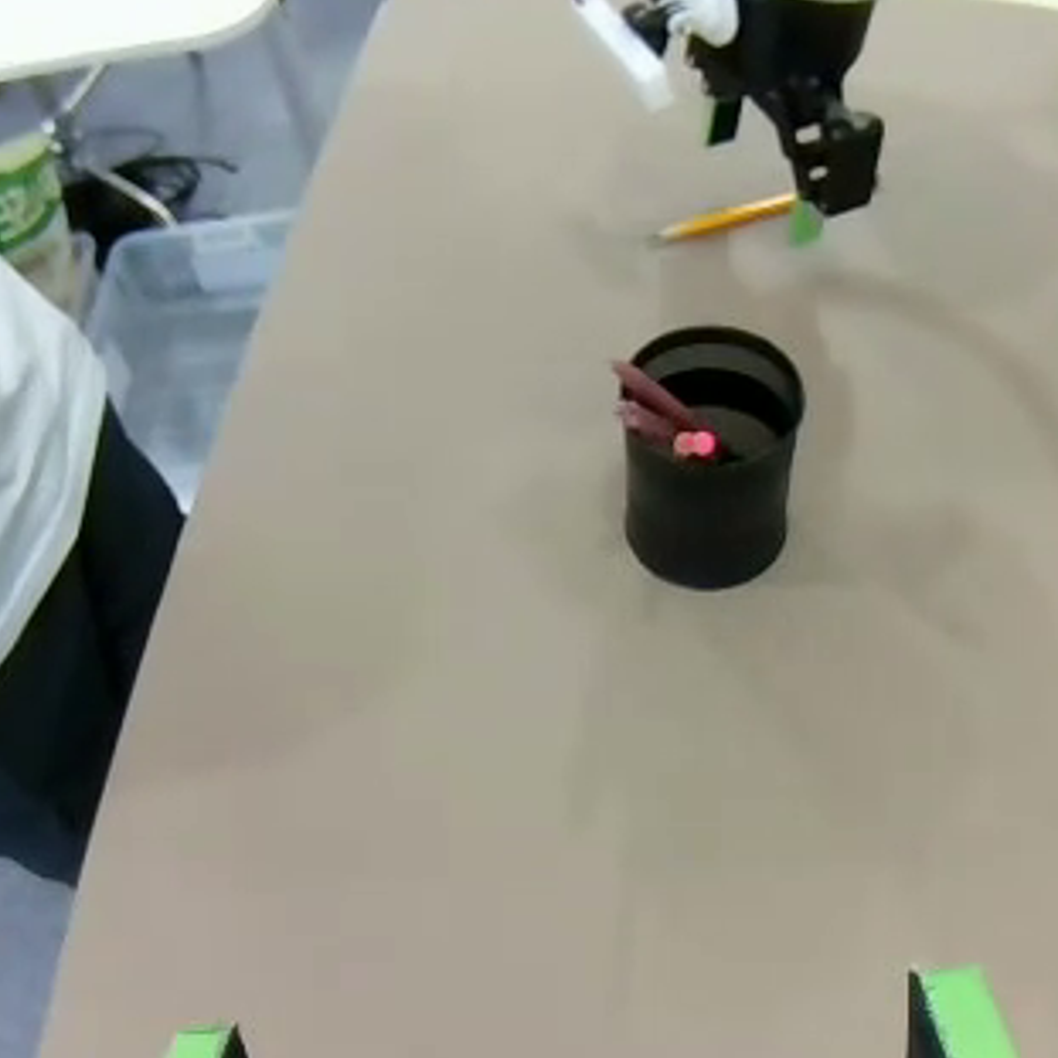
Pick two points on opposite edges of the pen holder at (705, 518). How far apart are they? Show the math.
Physical size ≈ 12.4 cm
Edges: (692, 587), (726, 328)
Size in pixels = √((726 − 692)² + (587 − 328)²) = 261 px
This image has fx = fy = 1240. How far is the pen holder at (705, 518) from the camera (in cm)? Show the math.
Distance from the camera = focal length × physical size ÷ size in pixels = 1240 × 12.4 ÷ 261 = 58.9 cm
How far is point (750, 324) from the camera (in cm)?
67.7
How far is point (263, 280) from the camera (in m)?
1.97
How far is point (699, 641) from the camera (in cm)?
58.7
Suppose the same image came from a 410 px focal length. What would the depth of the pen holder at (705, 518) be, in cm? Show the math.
Distance from the camera = focal length × physical size ÷ size in pixels = 410 × 12.4 ÷ 261 = 19.5 cm
